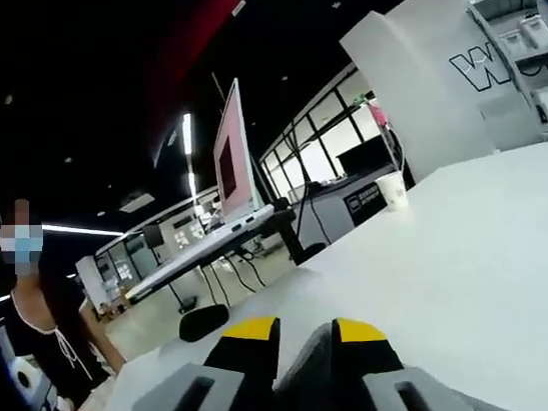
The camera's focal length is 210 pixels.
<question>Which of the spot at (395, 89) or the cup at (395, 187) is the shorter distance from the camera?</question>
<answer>cup at (395, 187)</answer>
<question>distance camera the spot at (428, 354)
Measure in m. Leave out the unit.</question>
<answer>0.086</answer>
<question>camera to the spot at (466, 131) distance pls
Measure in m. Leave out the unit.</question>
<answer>1.369</answer>
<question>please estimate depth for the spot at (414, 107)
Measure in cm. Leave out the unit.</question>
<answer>174.4</answer>
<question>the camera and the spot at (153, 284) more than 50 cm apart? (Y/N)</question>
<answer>N.</answer>
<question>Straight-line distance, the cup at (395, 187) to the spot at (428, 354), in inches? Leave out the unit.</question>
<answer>16.4</answer>
